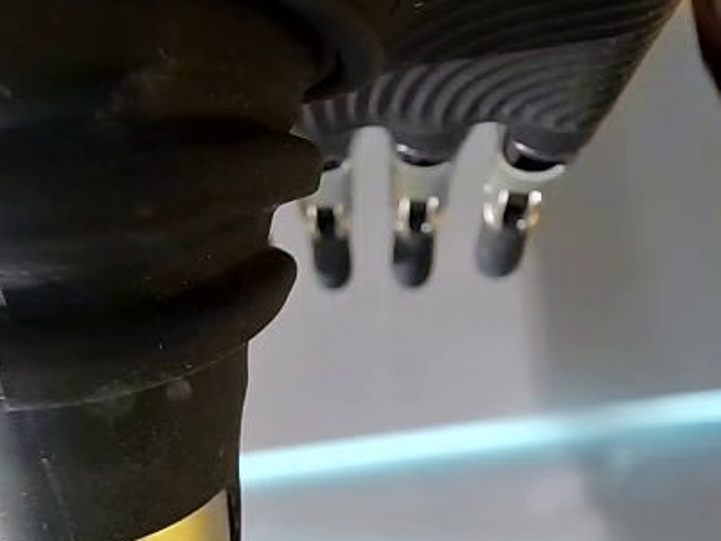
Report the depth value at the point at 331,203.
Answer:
0.166 metres.
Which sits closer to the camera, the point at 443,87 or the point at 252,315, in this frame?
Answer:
The point at 252,315.
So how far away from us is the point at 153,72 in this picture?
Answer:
0.051 metres.
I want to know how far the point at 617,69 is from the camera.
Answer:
0.096 metres.
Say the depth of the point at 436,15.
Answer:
0.075 metres.
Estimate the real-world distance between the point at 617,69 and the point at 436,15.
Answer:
0.039 metres.
